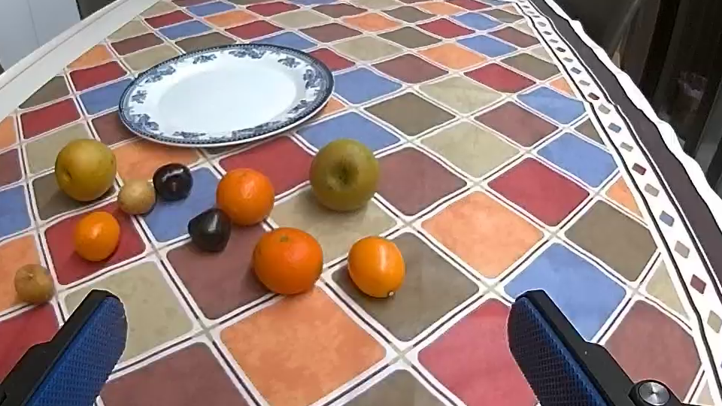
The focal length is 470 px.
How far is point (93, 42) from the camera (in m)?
0.637
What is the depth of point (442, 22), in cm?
67.4
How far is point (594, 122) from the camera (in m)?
0.434
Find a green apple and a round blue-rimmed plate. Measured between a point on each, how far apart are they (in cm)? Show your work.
Green apple: at (346, 165), depth ≈ 30.7 cm
Round blue-rimmed plate: at (229, 94), depth ≈ 47.3 cm
Gap across the image ≈ 13.1 cm
Depth gap = 47.3 - 30.7 = 16.6 cm
Straight-line distance = sqrt(gap across the image^2 + depth gap^2) = sqrt(13.1^2 + 16.6^2) = 21.1 cm
